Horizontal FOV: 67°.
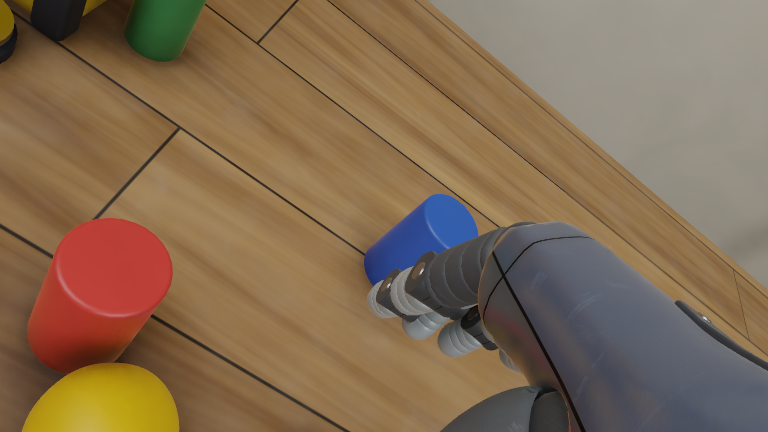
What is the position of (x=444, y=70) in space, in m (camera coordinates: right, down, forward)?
(0.074, -0.178, 0.707)

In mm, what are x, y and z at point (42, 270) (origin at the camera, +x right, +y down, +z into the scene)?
(-195, 31, 329)

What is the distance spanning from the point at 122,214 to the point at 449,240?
0.723 feet

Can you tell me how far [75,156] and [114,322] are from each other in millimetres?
164

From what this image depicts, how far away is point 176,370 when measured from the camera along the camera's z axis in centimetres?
34.3

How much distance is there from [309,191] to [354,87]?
157 millimetres

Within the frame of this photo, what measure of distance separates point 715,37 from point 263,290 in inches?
68.07

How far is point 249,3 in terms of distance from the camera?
0.557 m

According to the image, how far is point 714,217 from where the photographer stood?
206.7 centimetres

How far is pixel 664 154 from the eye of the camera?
195.3 cm

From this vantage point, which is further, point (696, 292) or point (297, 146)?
point (696, 292)

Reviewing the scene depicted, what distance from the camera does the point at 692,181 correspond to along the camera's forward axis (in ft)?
6.540

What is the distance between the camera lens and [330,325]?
42.2cm

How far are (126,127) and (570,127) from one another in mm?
622

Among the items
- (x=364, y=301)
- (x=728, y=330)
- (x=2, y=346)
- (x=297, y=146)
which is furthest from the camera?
(x=728, y=330)

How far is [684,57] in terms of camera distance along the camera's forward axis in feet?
5.653

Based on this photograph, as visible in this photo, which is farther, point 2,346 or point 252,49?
point 252,49

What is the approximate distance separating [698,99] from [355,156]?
1.645 m

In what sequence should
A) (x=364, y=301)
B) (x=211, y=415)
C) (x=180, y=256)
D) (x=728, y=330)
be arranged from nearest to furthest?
1. (x=211, y=415)
2. (x=180, y=256)
3. (x=364, y=301)
4. (x=728, y=330)

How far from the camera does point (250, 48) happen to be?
1.721 ft

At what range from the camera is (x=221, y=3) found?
20.99 inches

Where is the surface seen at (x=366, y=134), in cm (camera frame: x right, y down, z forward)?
(-1.7, -7.9, 55.7)

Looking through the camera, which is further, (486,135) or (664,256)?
(664,256)
